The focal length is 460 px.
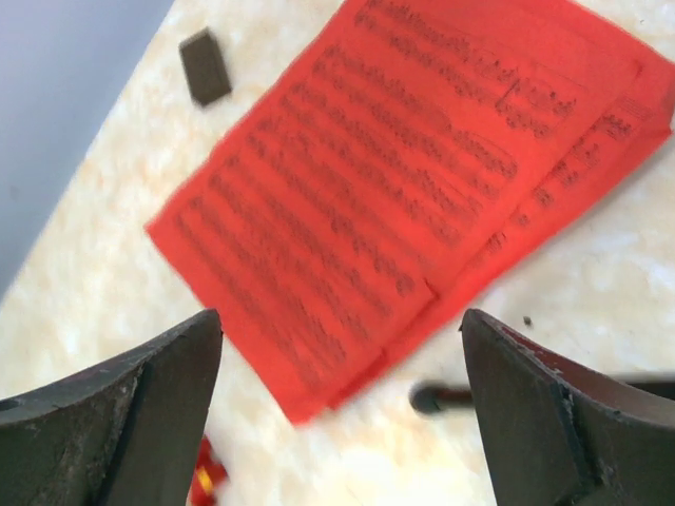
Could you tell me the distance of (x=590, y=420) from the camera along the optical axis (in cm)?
7.0

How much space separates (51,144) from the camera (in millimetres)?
443

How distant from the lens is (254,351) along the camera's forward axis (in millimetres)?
305

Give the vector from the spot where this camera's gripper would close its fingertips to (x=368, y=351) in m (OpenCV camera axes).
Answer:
(0.018, 0.039, 0.129)

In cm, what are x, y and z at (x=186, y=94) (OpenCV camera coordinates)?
(-12.8, -13.4, 39.0)

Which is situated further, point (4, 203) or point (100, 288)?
point (4, 203)

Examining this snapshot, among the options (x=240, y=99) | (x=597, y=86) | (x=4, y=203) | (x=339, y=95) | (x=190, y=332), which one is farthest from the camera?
(x=4, y=203)

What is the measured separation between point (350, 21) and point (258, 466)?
32.3cm

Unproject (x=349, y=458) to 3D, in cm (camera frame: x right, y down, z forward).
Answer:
(0.8, 12.4, 27.4)

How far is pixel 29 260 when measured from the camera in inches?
16.00

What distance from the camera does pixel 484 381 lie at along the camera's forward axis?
0.123 meters

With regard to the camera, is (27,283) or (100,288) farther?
(27,283)

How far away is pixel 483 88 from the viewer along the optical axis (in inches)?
11.51

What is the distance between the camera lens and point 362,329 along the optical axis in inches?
11.19

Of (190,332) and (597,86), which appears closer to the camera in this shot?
(190,332)

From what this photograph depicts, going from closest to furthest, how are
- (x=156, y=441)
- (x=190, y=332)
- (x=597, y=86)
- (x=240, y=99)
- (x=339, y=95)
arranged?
1. (x=156, y=441)
2. (x=190, y=332)
3. (x=597, y=86)
4. (x=339, y=95)
5. (x=240, y=99)

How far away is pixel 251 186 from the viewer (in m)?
0.342

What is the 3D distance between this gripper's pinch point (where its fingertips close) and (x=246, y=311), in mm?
179

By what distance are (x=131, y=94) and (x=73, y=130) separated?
0.089 meters

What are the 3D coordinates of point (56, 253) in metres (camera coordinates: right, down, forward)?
(-0.241, 0.000, 0.397)

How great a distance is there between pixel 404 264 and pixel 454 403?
0.087 meters

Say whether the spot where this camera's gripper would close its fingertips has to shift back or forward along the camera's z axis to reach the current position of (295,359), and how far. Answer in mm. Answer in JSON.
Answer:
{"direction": "forward", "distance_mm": 144}

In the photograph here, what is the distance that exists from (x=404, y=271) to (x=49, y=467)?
0.774 feet

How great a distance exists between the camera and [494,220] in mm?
270

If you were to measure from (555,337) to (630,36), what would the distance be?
18.4cm

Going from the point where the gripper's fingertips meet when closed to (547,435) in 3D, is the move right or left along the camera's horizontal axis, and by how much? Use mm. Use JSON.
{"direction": "right", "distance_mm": 39}
